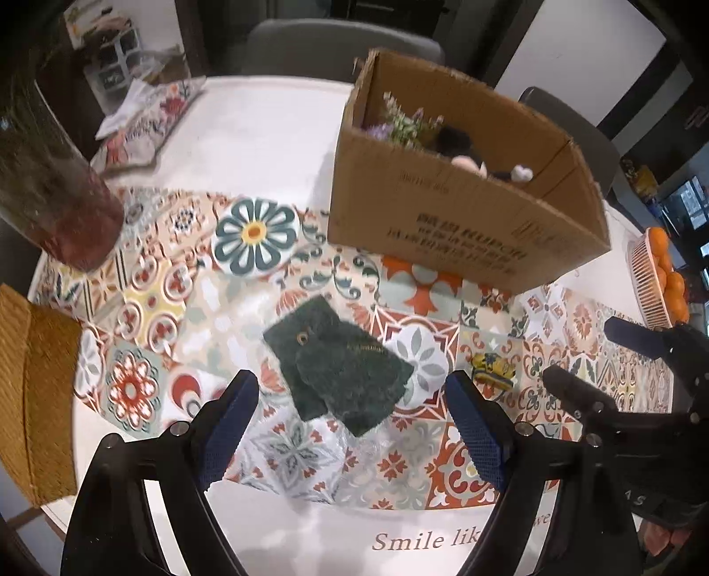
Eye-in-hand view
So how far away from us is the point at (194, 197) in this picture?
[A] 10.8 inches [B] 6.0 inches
[A] 10.8 inches
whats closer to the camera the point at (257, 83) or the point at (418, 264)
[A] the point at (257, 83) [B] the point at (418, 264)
[B] the point at (418, 264)
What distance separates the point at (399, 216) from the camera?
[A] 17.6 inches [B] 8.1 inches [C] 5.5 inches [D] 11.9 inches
[B] 8.1 inches
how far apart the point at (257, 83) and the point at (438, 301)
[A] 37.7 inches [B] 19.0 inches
[B] 19.0 inches
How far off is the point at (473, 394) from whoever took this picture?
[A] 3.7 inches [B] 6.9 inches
[A] 3.7 inches
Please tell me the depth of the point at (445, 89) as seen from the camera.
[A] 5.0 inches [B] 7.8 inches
[B] 7.8 inches
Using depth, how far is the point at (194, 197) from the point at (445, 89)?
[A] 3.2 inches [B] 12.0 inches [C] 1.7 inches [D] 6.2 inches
[B] 12.0 inches
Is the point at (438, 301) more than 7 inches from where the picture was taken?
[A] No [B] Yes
[B] Yes
